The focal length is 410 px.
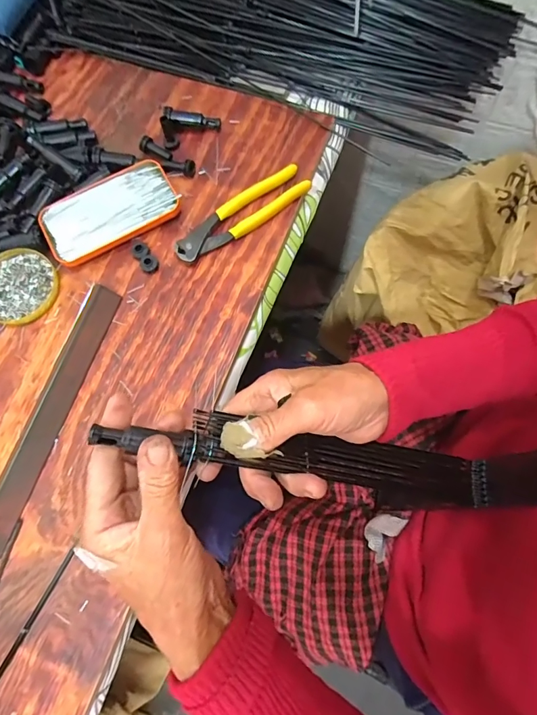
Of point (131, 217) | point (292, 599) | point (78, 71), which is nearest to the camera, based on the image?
point (131, 217)

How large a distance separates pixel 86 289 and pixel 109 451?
0.802ft

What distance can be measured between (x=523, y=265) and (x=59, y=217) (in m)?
0.72

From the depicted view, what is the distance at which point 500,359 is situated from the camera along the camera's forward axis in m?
0.31

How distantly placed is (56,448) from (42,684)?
0.19 m

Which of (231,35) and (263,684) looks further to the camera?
(231,35)

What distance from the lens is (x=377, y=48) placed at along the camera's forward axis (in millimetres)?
511

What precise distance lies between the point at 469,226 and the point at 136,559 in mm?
674

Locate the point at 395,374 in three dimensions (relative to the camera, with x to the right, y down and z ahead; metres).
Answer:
(0.087, 0.011, 0.281)

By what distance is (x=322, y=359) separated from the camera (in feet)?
4.00

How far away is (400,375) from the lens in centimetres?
28.1

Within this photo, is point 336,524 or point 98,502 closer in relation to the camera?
point 98,502

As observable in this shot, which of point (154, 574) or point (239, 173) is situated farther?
point (239, 173)

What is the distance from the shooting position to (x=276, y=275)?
1.532 feet

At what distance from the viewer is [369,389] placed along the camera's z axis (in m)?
0.27

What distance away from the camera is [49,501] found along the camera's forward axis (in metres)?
0.38

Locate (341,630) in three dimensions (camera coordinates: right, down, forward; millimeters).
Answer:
(81, 306, 460)

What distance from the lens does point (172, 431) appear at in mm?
275

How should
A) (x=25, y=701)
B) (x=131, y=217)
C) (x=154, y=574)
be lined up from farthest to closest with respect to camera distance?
(x=131, y=217) → (x=25, y=701) → (x=154, y=574)

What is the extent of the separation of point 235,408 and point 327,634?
34.1 centimetres

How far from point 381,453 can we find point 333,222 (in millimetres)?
849

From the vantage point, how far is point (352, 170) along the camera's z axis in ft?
2.81

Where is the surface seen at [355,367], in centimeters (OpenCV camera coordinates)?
(6.1, 0.7, 28.8)
